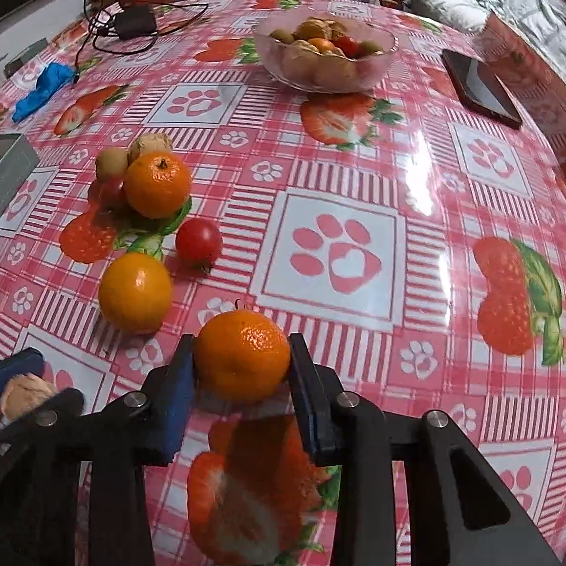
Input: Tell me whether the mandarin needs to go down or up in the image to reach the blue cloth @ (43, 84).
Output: Up
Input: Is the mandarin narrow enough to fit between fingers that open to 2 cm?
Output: Nope
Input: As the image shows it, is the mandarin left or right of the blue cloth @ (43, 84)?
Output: Right
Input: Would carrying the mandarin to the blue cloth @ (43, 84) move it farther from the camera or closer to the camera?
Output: Farther
